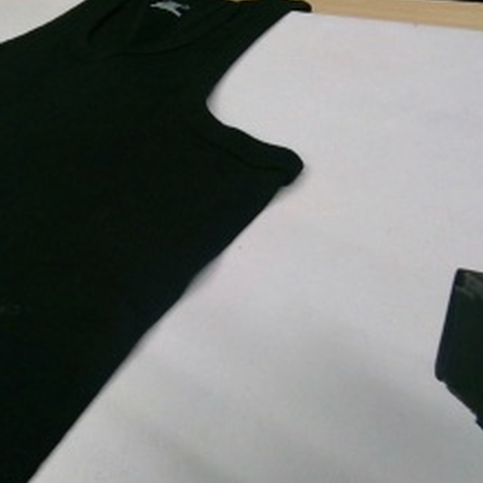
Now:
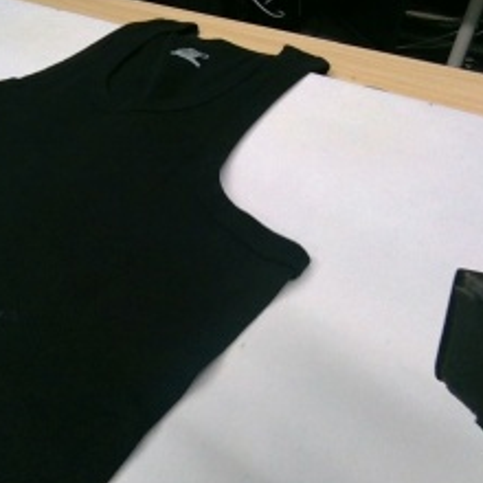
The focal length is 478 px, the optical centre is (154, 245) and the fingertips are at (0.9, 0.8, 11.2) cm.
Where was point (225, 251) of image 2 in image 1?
[215, 164]
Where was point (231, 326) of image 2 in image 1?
[227, 230]
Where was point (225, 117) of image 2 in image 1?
[208, 53]
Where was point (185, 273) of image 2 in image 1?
[176, 187]
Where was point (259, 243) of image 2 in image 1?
[250, 154]
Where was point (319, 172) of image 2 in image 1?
[307, 89]
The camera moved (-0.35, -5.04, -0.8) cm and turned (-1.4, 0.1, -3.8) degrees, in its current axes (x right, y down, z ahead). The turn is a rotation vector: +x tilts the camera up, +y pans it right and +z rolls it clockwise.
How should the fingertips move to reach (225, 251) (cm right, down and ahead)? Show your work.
Match in image 1: (215, 164)
Lens distortion: small
Corrected for the turn = (215, 164) rotated by (1.4, -0.1, 3.8) degrees = (220, 156)
Parallax in y = 156 − 251 = -95 px
Pixels from centre = 156 − 245 = -89 px
Depth = (focal length × move down − pixels from centre × move ahead) / parallax = (478 × (-5.04) − (-89) × (-0.8)) / (-95) = (-2409.12 − 71.2) / (-95) = -2480.32 / (-95) = 26.1 cm
Right of the camera = (x − centre x) × depth / focal length = (225 − 154) × 26.1 / 478 = 3.9 cm
Down from the camera = (y − centre y) × depth / focal length = (251 − 245) × 26.1 / 478 = 0.3 cm
From the fingertips = (right, down, depth) − fingertips = (3.9, 0.3, 26.1) − (0.9, 0.8, 11.2) = (3.0, -0.5, 14.9) cm
Would closing now pinch that exact spot? no
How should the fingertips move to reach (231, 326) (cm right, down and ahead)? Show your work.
Match in image 1: (227, 230)
Lens distortion: small
Corrected for the turn = (227, 230) rotated by (1.4, -0.1, 3.8) degrees = (227, 223)
Parallax in y = 223 − 326 = -103 px
Pixels from centre = 223 − 245 = -22 px
Depth = (focal length × move down − pixels from centre × move ahead) / parallax = (478 × (-5.04) − (-22) × (-0.8)) / (-103) = (-2409.12 − 17.6) / (-103) = -2426.72 / (-103) = 23.6 cm
Right of the camera = (x − centre x) × depth / focal length = (231 − 154) × 23.6 / 478 = 3.8 cm
Down from the camera = (y − centre y) × depth / focal length = (326 − 245) × 23.6 / 478 = 4.0 cm
From the fingertips = (right, down, depth) − fingertips = (3.8, 4.0, 23.6) − (0.9, 0.8, 11.2) = (2.9, 3.2, 12.4) cm
Would closing now pinch that exact spot? no
